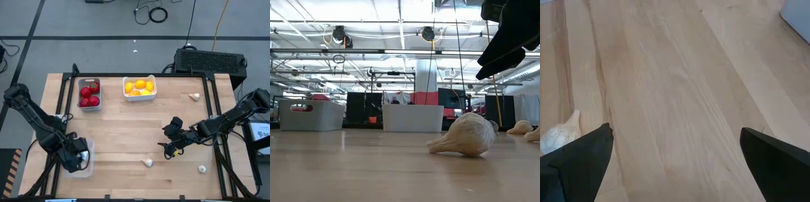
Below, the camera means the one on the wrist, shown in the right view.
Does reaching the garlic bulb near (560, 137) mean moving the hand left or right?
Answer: left
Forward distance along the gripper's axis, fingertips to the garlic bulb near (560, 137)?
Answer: 7.4 centimeters
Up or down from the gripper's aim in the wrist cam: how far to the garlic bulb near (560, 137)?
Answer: down: 4.9 centimeters
